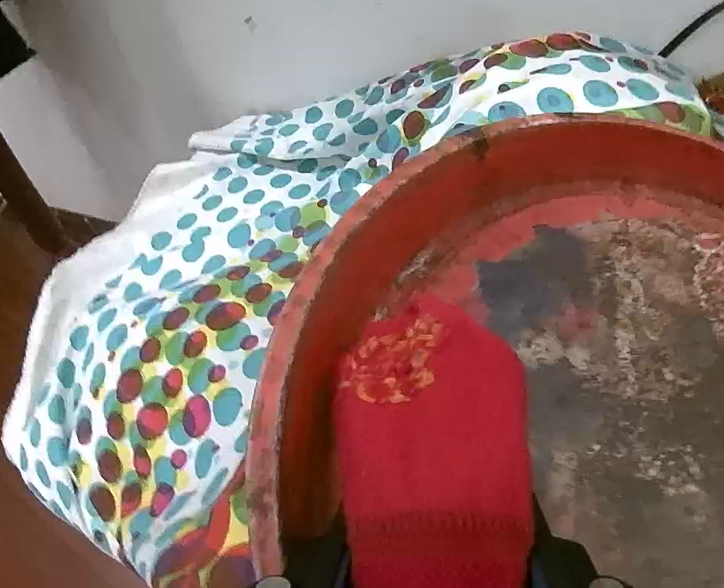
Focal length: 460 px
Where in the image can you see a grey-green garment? There isn't a grey-green garment in this view.
How far back from the lens is point column 399, row 509? Use a full sentence. The distance between the lens and point column 399, row 509 is 8.8cm.
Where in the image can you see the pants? I can't find the pants in this picture.
Given 90cm, is point column 207, row 243 nearer the camera than that? (yes/no) Yes.
At what distance from the camera does the red sock appear? Use a full sentence. The distance between the lens and the red sock is 8.8cm.
